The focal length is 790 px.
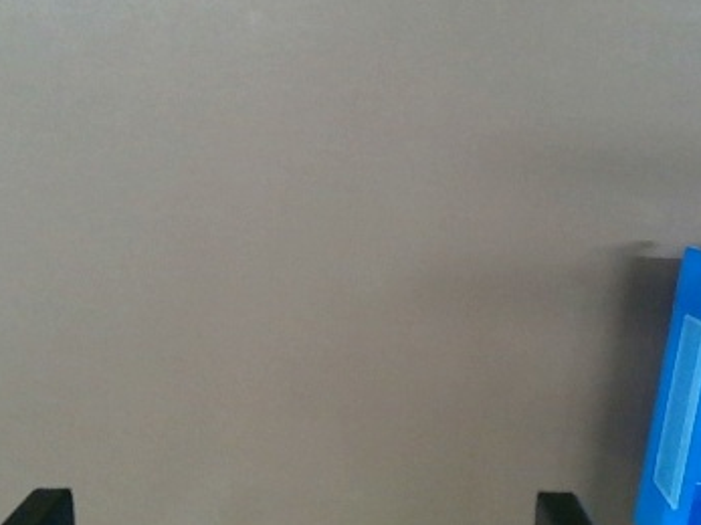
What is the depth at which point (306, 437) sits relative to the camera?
66.4cm

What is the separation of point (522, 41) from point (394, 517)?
40.8 cm

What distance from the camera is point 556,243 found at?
0.60m

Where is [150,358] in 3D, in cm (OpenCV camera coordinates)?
(-16.5, 7.9, 65.0)

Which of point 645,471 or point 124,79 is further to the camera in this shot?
point 645,471

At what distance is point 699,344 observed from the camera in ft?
1.87

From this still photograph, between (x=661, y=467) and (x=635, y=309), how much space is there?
128 mm

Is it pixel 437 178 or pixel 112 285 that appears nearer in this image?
pixel 437 178

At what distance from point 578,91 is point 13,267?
18.24 inches

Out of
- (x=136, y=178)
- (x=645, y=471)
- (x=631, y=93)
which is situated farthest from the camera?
(x=645, y=471)

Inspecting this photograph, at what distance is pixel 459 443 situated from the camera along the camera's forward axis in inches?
25.86

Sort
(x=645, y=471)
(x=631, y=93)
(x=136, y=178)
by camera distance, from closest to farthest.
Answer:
(x=631, y=93)
(x=136, y=178)
(x=645, y=471)

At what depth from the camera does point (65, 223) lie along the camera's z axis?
62.0 cm

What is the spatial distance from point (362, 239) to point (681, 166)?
0.25m

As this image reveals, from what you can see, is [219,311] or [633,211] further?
[219,311]

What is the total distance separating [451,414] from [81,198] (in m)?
0.34

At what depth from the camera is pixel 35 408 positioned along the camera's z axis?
26.38 inches

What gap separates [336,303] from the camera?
0.63 meters

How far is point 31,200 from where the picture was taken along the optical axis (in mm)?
617

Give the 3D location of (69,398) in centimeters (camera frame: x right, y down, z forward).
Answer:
(-23.8, 11.5, 66.5)

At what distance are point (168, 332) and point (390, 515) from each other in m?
0.25

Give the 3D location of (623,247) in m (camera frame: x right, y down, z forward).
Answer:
(0.210, -0.012, 0.601)

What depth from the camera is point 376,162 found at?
1.946ft
